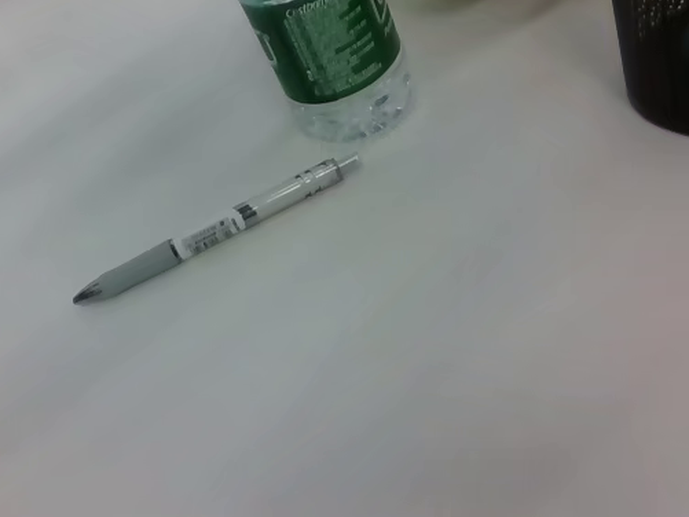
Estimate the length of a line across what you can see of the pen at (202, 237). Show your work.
Actual span ≈ 15.0 cm
Endpoints: (74, 303), (358, 158)
Apparent span = √((358 − 74)² + (303 − 158)²) = 319 px
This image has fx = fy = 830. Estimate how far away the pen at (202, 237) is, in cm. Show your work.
Depth = focal length × actual span / apparent span = 830 × 15.0 / 319 = 39.0 cm
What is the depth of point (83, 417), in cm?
34.5
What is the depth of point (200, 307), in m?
0.362
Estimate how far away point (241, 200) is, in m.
0.402
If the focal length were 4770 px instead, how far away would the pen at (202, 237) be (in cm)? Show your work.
Depth = focal length × actual span / apparent span = 4770 × 15.0 / 319 = 224.3 cm
